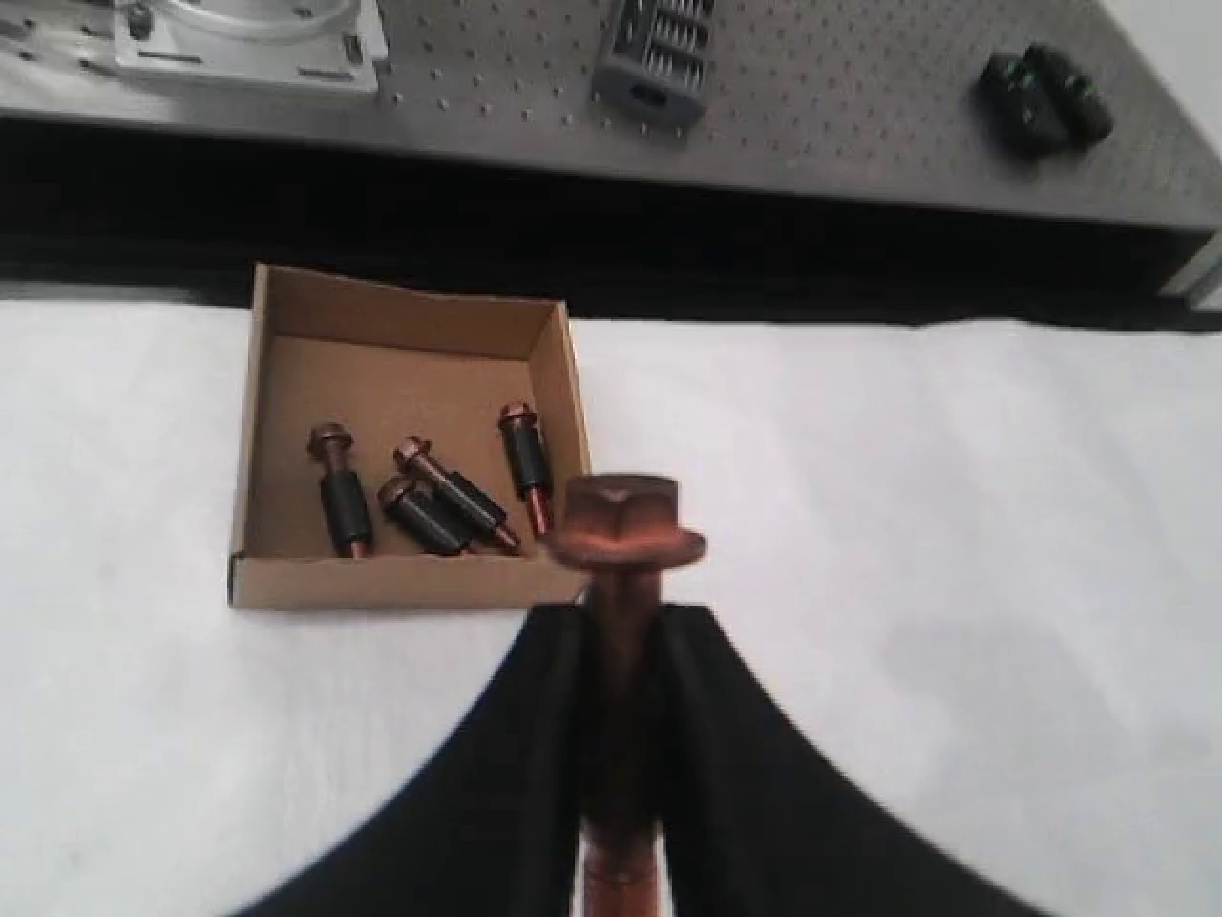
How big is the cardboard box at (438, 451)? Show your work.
Actual span ≈ 14.9 cm
Opposite edges: (242, 435), (589, 464)
Apparent span = √((589 − 242)² + (464 − 435)²) = 348 px
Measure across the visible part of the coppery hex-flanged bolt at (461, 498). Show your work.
Actual span ≈ 7.5 cm
Opposite edges: (400, 443), (518, 548)
Apparent span = √((518 − 400)² + (548 − 443)²) = 158 px
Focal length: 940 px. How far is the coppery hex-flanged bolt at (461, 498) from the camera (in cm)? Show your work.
Depth = focal length × actual span ÷ apparent span = 940 × 7.5 ÷ 158 = 44.6 cm
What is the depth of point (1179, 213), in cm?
76.8
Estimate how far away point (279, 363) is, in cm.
46.7
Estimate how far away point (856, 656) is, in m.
0.49
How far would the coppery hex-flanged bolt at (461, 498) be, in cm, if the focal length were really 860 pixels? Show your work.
Depth = focal length × actual span ÷ apparent span = 860 × 7.5 ÷ 158 = 40.8 cm
